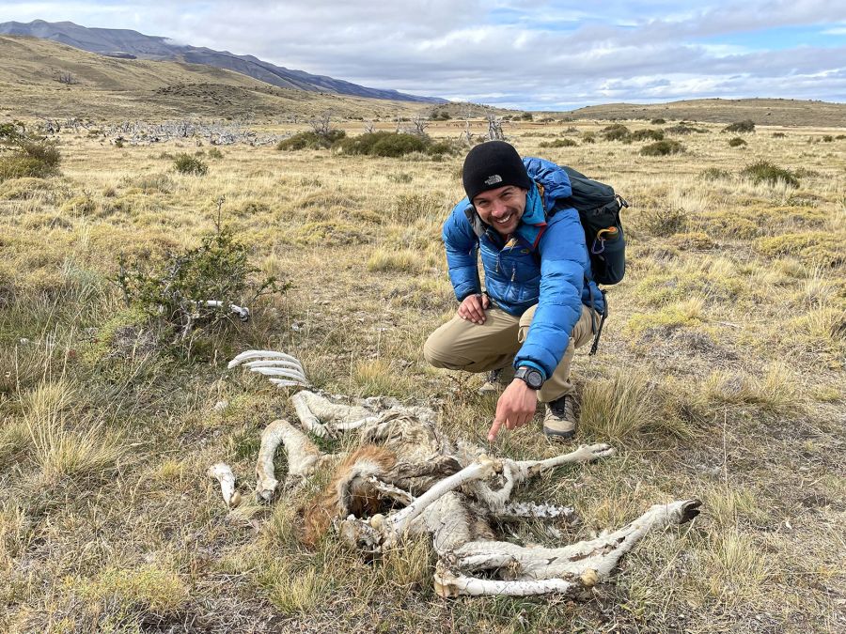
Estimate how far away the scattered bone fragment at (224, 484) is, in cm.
282.2
